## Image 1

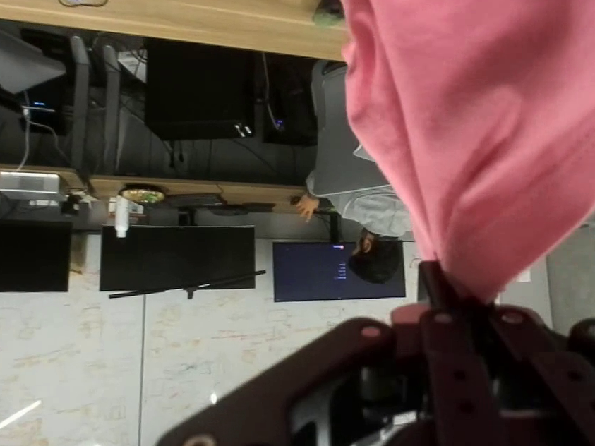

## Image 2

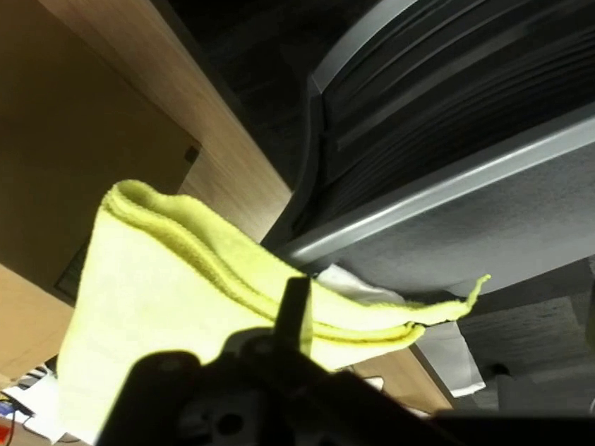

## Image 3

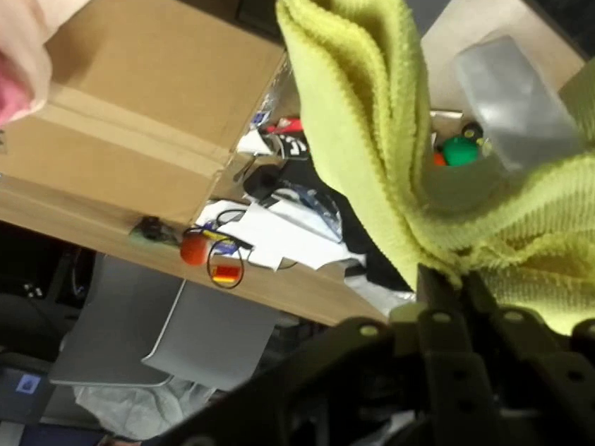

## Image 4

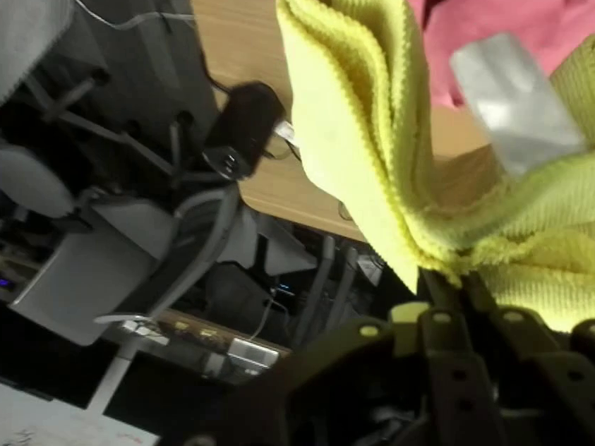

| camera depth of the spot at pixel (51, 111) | 2.6 m. |
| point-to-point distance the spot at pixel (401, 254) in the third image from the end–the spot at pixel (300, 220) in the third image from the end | 0.4 m. |
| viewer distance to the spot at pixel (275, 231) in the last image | 2.0 m. |
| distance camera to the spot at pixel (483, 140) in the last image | 0.6 m. |
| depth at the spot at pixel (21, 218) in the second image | 0.4 m. |
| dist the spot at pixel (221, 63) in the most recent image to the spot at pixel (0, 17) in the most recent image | 1.0 m. |
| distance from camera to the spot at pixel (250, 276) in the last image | 1.9 m. |
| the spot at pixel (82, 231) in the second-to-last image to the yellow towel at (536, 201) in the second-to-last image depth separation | 1.2 m. |
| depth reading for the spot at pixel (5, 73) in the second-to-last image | 0.4 m. |
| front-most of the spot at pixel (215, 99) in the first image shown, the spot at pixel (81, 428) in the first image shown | The spot at pixel (215, 99) in the first image shown. |
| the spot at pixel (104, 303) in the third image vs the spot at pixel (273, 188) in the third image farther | The spot at pixel (104, 303) in the third image. |
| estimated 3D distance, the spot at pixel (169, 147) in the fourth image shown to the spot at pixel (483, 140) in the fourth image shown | 2.5 m. |
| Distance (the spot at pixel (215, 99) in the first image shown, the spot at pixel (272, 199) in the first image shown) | 0.7 m. |
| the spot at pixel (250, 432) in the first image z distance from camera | 0.1 m. |
